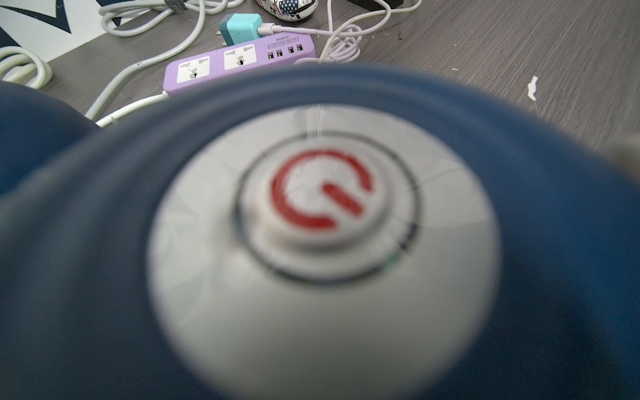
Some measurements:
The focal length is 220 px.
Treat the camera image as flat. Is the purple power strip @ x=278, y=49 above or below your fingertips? above
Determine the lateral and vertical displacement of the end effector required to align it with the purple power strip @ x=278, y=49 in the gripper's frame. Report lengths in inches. 1.9 to the left / 4.2 up
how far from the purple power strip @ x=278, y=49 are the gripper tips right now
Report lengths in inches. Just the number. 9.3
